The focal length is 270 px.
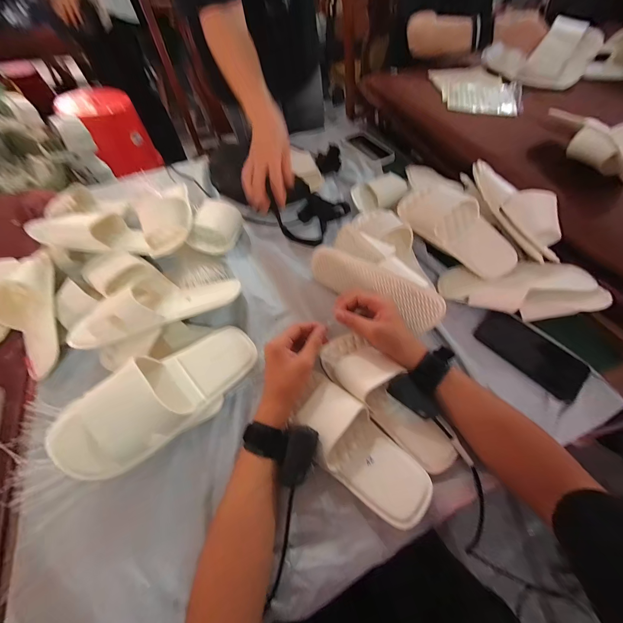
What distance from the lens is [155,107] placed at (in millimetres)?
1523

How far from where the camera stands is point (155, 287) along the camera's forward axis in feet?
1.69

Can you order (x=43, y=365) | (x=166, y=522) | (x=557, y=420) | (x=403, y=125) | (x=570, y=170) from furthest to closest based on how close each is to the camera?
(x=403, y=125)
(x=570, y=170)
(x=43, y=365)
(x=557, y=420)
(x=166, y=522)

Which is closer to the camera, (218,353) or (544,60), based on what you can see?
(218,353)

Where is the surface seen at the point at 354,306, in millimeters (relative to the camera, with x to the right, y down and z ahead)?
(66, -8, 422)

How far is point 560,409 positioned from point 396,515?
11.69 inches

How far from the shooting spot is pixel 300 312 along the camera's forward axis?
0.51 meters

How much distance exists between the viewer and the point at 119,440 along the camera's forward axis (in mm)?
345

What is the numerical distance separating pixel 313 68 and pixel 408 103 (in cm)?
33.9

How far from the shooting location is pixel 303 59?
81.8 cm

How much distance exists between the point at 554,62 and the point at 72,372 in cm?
133.5

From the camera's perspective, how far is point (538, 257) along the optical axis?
1.550 feet

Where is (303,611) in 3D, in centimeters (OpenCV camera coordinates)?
(-1.0, 35.3, 32.1)

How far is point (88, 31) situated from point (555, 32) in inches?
69.21

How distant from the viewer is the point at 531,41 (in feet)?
2.54

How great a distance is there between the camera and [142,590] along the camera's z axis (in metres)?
0.34

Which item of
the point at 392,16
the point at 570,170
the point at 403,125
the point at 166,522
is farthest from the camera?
the point at 392,16

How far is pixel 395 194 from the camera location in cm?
62.4

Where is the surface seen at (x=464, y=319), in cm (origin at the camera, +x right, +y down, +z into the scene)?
(27.0, 1.4, 48.2)

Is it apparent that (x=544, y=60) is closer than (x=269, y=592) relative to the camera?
No

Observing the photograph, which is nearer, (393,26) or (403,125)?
(403,125)

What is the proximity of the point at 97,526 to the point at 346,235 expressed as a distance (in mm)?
582

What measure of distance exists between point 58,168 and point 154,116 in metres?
0.91
